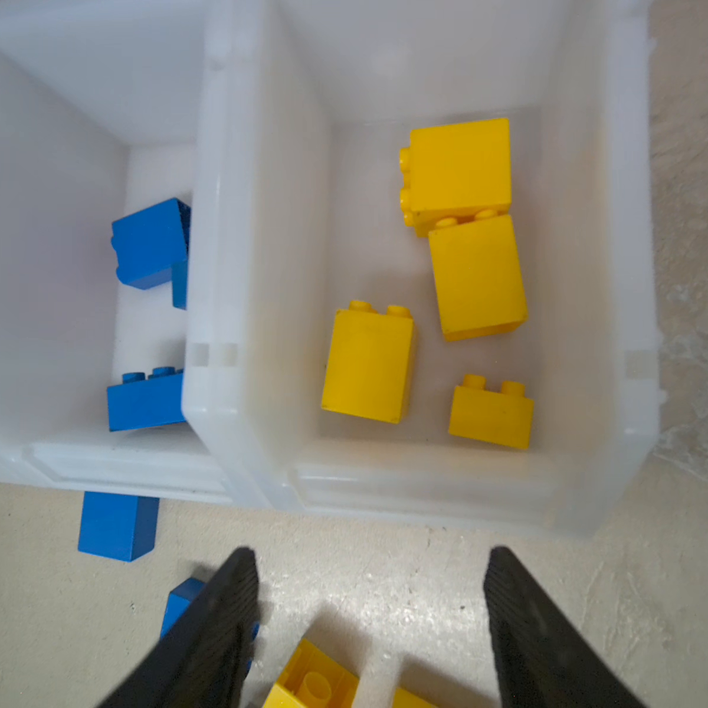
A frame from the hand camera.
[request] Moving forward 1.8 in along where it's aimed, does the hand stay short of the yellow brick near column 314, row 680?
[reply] no
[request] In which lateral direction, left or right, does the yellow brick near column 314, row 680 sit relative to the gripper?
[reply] left
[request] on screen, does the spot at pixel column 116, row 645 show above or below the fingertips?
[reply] below
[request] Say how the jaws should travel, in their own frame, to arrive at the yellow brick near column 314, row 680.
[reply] left by 0.9 in, down by 4.2 in, forward by 1.2 in
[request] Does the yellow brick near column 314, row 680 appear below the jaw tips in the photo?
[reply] yes
